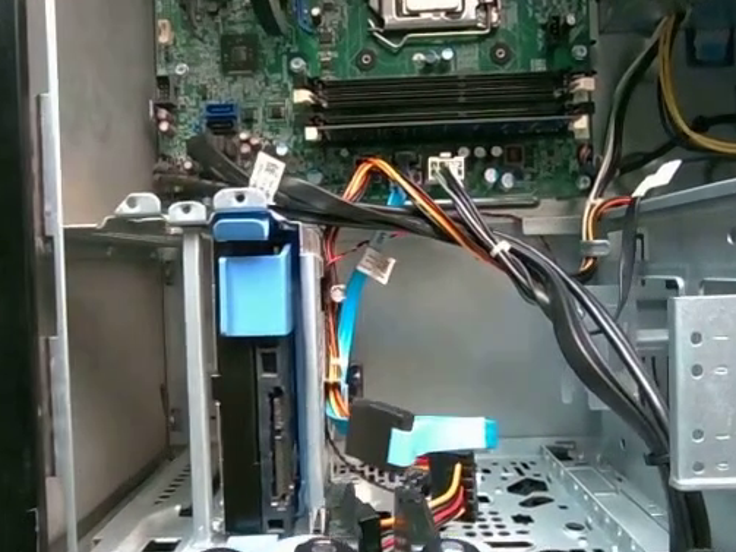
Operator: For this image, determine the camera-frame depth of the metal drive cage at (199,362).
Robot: 19.0 centimetres
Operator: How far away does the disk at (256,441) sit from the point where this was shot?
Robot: 19.2 centimetres
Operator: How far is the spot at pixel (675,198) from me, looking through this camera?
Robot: 23.3 centimetres
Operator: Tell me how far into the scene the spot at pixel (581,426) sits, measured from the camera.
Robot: 34.7 centimetres
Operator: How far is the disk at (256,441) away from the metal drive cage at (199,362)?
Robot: 3.3 centimetres
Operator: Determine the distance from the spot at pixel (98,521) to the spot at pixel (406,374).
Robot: 18.4 centimetres
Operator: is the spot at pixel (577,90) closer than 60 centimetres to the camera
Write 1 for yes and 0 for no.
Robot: 1
